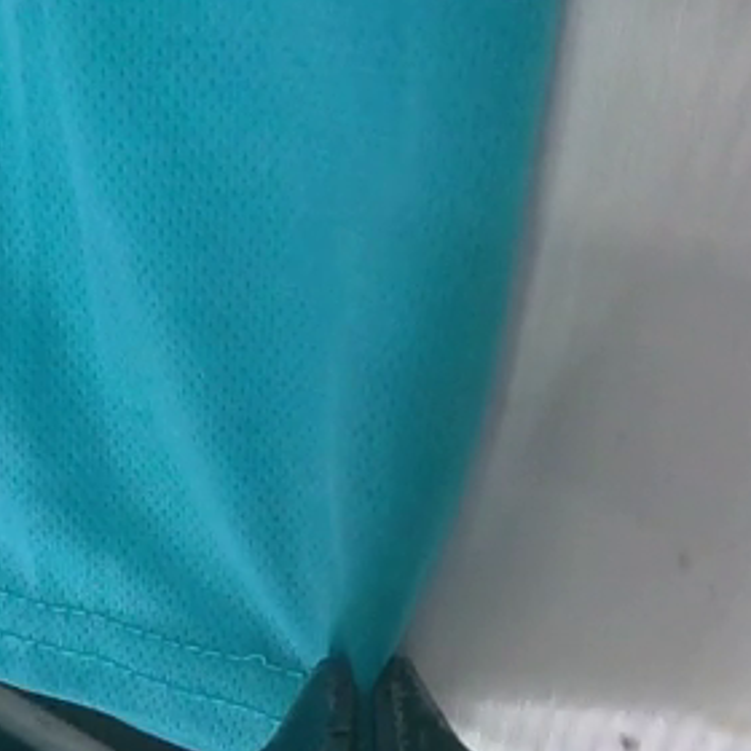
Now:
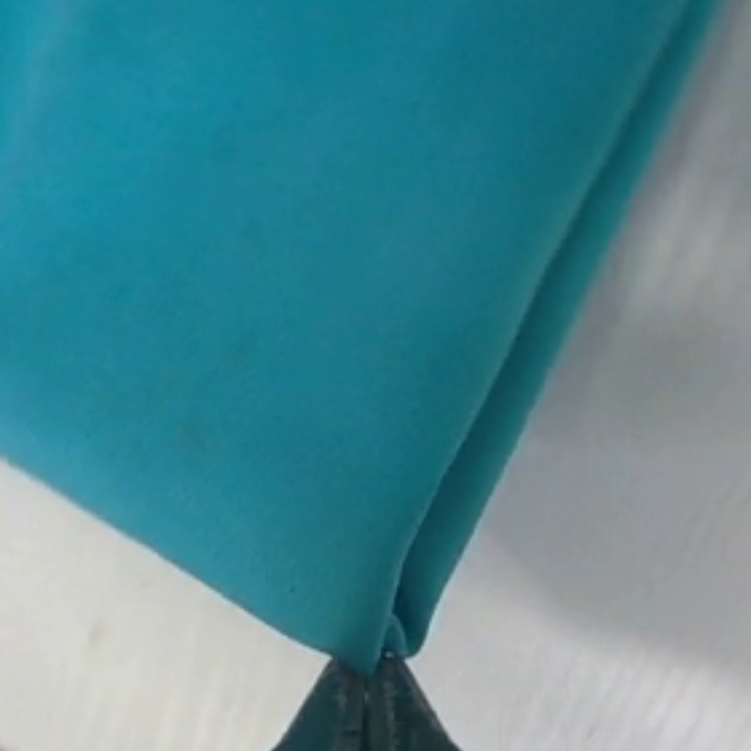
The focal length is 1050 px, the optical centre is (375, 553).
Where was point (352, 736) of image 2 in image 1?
on the gripper
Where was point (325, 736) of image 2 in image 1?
on the gripper
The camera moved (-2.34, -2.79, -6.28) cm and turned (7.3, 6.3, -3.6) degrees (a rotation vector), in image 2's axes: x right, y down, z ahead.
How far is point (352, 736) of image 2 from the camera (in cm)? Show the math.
In image 1: it moves with the camera, so can't triangulate
Depth ≈ 11.1 cm
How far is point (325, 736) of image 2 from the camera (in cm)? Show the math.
In image 1: it moves with the camera, so can't triangulate
Depth ≈ 11.1 cm
